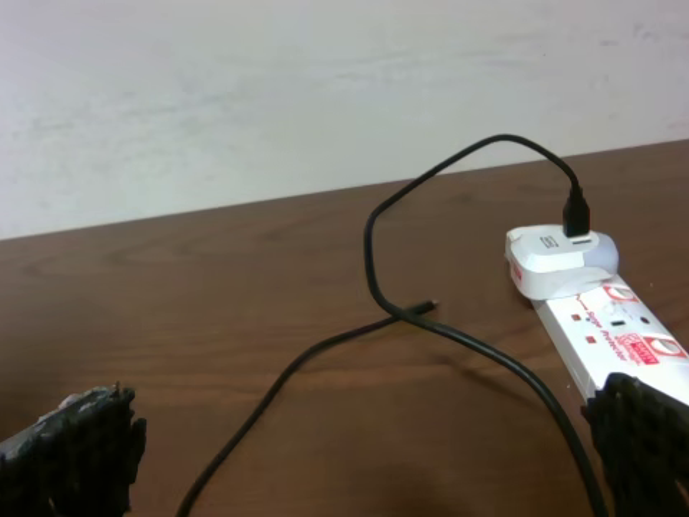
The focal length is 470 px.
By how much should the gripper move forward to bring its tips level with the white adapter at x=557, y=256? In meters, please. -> About 0.218 m.
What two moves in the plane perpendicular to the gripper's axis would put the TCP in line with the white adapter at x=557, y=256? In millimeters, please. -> It's 139 mm to the right and 61 mm down.
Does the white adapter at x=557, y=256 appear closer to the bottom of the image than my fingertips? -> No.
